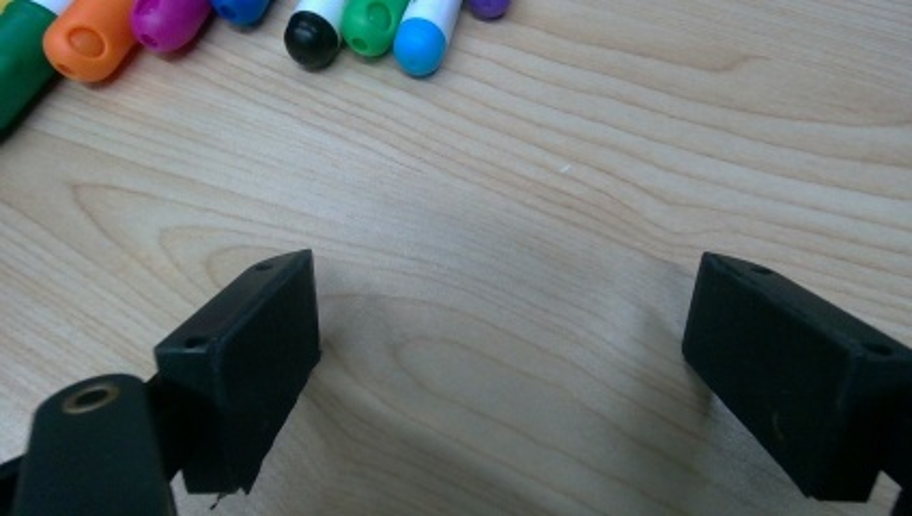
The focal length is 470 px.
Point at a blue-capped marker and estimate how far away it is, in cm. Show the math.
Pixel: (422, 44)
Opposite edges: (402, 26), (448, 42)
Size in the image = sqrt((448 - 402)**2 + (42 - 26)**2) = 49 px
Actual size ~ 1.4 cm
Distance from the camera = focal length * actual size / size in the image = 470 * 1.4 / 49 = 13.4 cm
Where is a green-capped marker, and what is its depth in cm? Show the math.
Pixel: (366, 22)
Opposite edges: (343, 29), (396, 29)
Size in the image = 396 - 343 = 53 px
Actual size ~ 1.5 cm
Distance from the camera = focal length * actual size / size in the image = 470 * 1.5 / 53 = 13.3 cm
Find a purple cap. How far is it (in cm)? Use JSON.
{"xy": [160, 24], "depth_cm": 13.5}
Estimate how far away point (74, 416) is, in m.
0.053
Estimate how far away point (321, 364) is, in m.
0.102
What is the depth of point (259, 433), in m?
0.068
